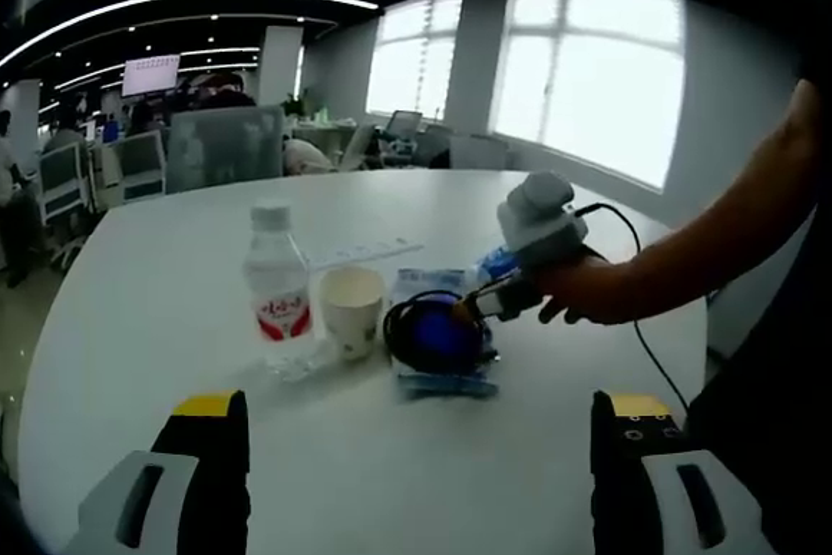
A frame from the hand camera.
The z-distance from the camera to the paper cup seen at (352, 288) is 12.4 inches.
